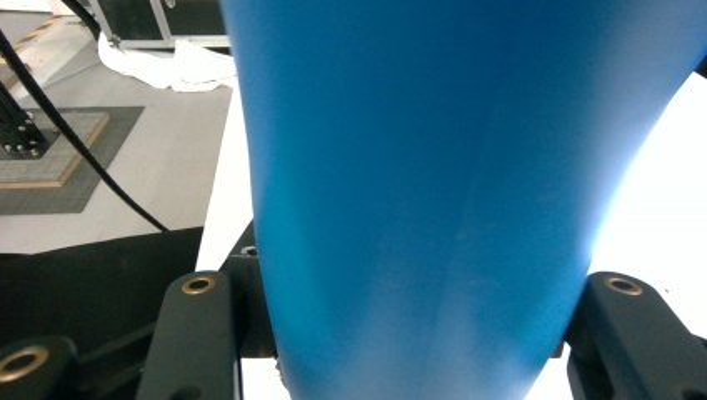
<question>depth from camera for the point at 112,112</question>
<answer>1534 millimetres</answer>
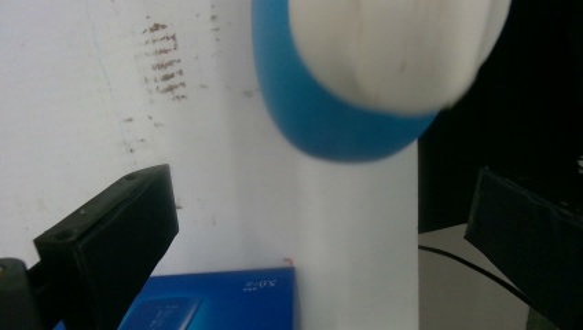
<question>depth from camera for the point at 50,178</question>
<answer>317 millimetres</answer>
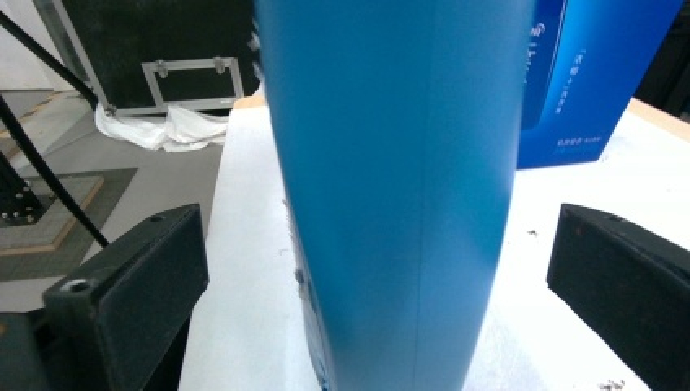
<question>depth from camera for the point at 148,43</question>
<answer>1737 millimetres</answer>
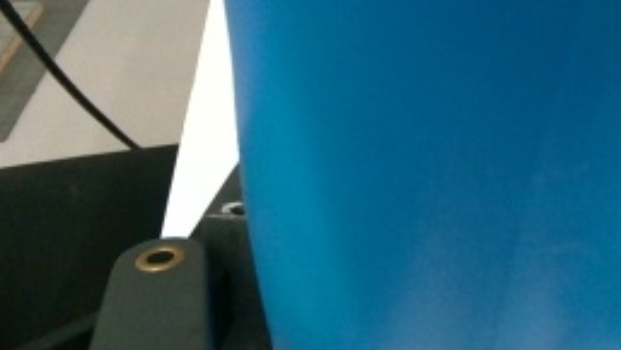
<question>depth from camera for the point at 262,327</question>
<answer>82 millimetres</answer>
